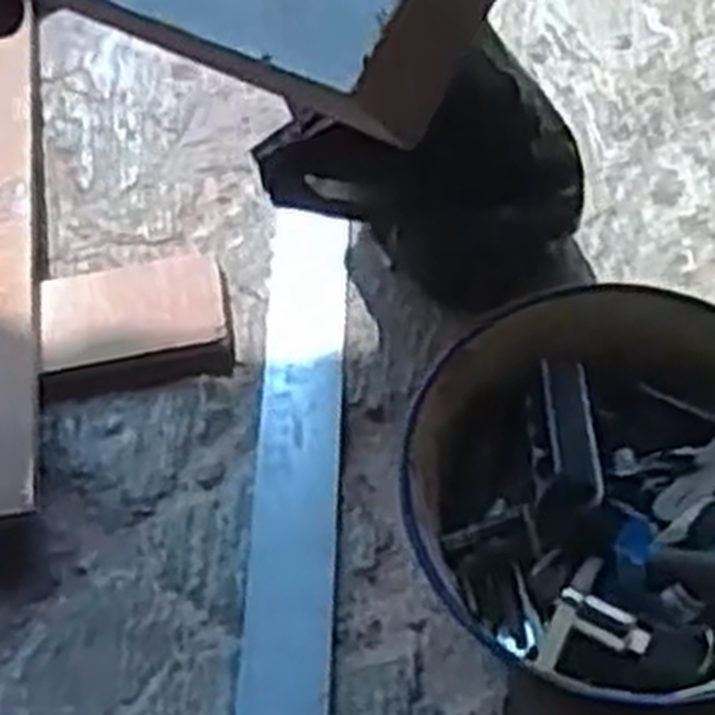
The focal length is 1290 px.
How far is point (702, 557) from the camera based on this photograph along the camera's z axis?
0.541 m

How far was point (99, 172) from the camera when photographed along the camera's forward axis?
0.761 meters

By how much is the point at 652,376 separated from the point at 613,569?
0.309ft

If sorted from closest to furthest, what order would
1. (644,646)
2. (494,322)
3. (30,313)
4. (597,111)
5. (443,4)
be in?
(443,4) → (644,646) → (494,322) → (30,313) → (597,111)

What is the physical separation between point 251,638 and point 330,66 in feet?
1.317

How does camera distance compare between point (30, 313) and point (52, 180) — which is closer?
point (30, 313)

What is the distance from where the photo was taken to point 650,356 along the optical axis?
0.581 metres

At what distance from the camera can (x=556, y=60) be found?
784mm

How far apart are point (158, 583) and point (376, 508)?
0.110 meters

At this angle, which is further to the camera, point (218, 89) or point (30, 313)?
point (218, 89)

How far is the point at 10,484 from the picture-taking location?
611 mm

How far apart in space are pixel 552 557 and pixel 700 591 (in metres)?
0.062

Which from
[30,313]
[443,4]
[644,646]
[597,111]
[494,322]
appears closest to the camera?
[443,4]

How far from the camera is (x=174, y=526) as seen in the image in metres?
0.633

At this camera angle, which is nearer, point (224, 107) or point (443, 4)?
point (443, 4)

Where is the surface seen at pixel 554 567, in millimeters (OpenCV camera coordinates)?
(82, 88, 542)

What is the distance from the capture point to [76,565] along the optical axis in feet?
2.052

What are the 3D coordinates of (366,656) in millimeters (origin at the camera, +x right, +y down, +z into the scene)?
(4, 135, 591)

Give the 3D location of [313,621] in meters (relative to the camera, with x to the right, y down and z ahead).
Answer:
(-0.020, 0.122, 0.602)

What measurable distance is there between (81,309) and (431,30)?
18.33 inches

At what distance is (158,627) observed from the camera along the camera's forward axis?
23.88 inches

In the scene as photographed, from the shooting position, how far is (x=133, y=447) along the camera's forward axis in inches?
25.85

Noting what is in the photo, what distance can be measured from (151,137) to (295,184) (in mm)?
250
